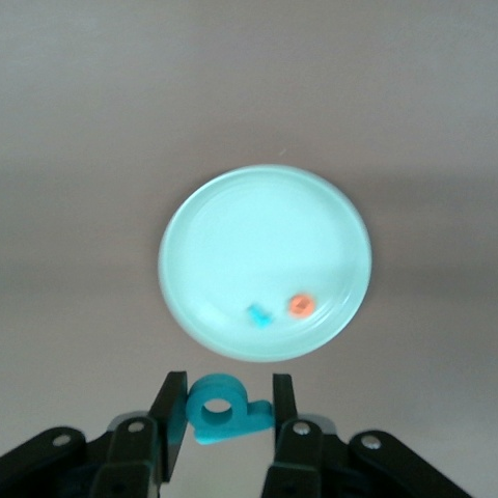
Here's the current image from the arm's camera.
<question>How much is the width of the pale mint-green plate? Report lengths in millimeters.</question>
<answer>199 mm</answer>
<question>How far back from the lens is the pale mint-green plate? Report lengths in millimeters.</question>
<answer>391 mm</answer>
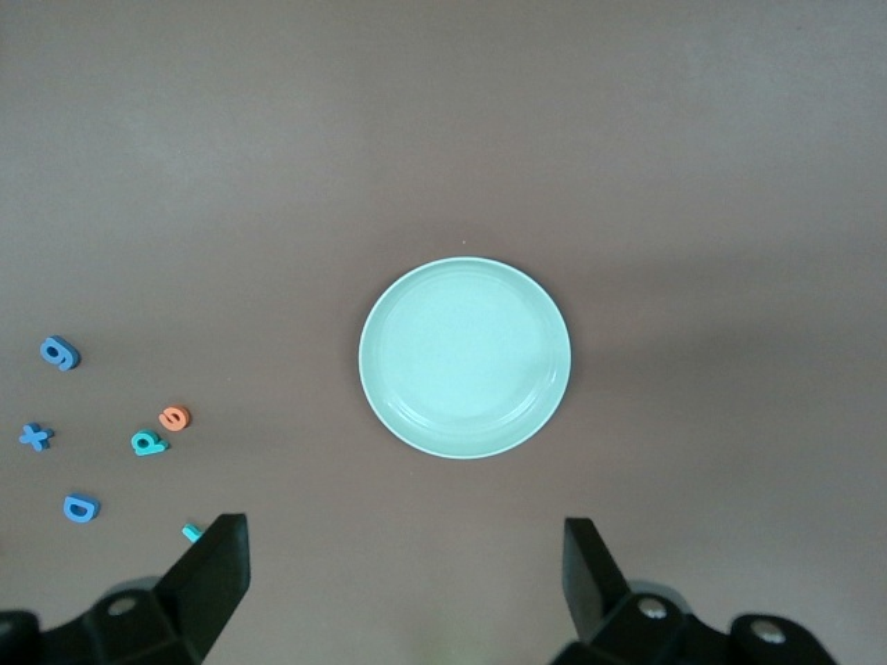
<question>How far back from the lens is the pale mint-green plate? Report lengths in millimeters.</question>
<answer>519 mm</answer>
